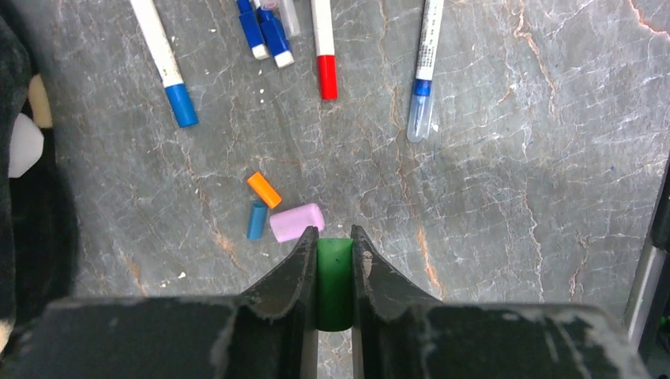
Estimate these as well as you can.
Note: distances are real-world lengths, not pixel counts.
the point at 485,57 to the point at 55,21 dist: 32.4 cm.
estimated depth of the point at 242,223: 29.1 cm.
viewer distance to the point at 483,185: 25.6 cm.
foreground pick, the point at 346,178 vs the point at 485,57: The point at 485,57.
